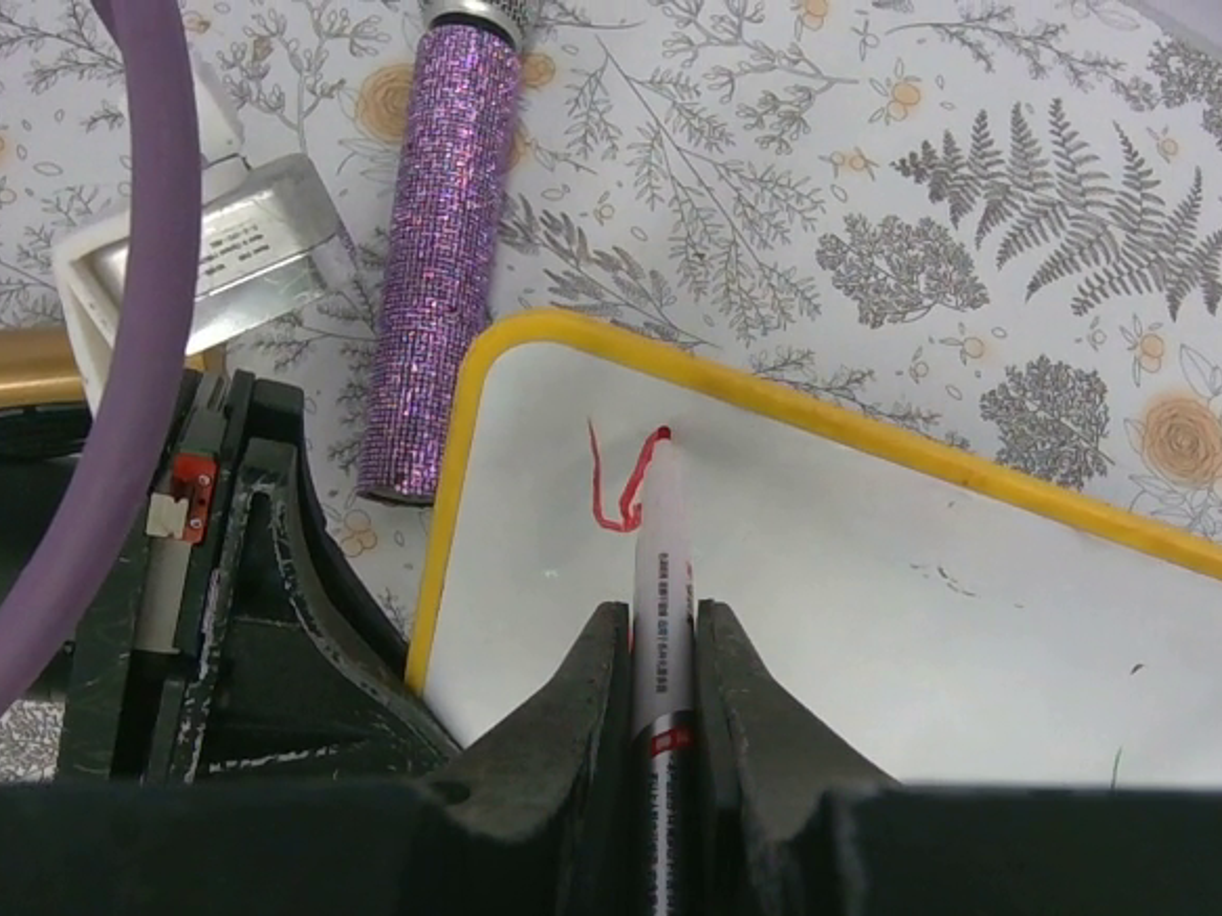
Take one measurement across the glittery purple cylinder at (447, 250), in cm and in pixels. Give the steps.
Real size ~ 3.8 cm
Edges: (388, 242), (494, 257)
Size in pixels = sqrt((494 - 388)**2 + (257 - 242)**2) = 107 px
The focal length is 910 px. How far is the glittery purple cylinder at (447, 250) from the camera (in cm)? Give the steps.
Distance = focal length * real size / size in pixels = 910 * 3.8 / 107 = 32.3 cm
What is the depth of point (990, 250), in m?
0.392
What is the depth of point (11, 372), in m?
0.312
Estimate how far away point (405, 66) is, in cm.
38.4
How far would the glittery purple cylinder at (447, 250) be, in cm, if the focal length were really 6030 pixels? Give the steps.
Distance = focal length * real size / size in pixels = 6030 * 3.8 / 107 = 214.1 cm
